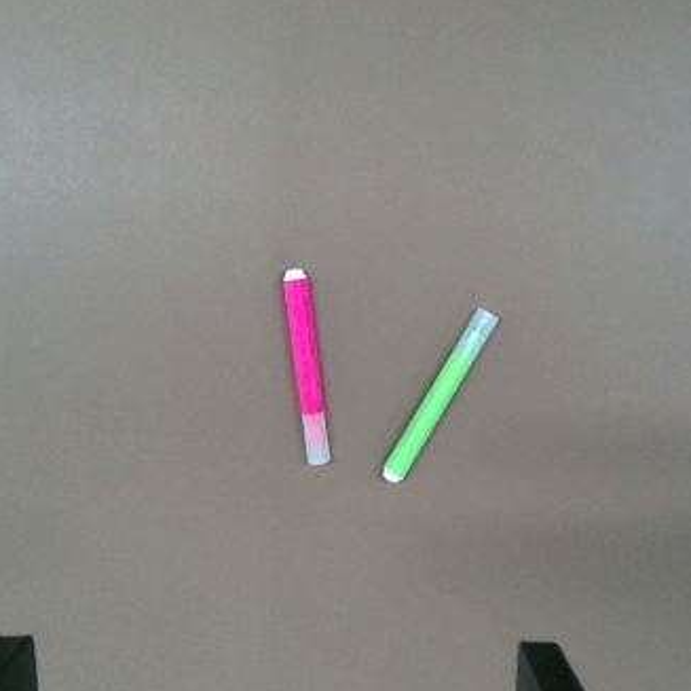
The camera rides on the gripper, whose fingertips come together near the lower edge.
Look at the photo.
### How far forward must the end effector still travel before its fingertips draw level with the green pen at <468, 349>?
About 386 millimetres.

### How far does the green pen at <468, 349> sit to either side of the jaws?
Probably 100 millimetres right.

